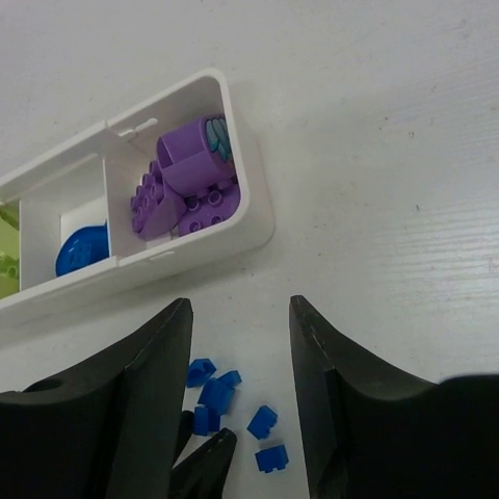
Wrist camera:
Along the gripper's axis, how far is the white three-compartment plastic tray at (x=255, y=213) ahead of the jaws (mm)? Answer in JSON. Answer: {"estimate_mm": 65}
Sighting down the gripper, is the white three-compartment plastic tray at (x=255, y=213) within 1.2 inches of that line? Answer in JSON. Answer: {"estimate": true}
